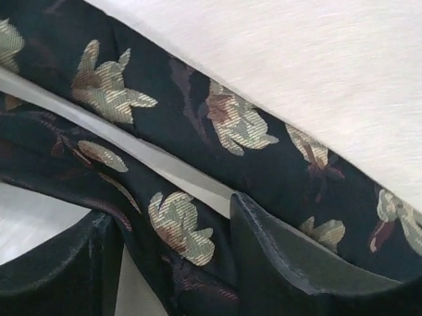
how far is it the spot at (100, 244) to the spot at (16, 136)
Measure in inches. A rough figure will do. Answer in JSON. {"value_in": 3}
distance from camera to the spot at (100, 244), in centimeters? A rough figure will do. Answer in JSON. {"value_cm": 10}
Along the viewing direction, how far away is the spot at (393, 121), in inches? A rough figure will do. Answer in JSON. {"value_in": 6}
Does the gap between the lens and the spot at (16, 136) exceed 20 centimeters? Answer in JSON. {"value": false}
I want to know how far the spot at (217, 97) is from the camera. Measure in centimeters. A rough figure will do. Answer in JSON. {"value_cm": 15}
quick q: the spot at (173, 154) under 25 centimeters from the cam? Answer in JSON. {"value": true}
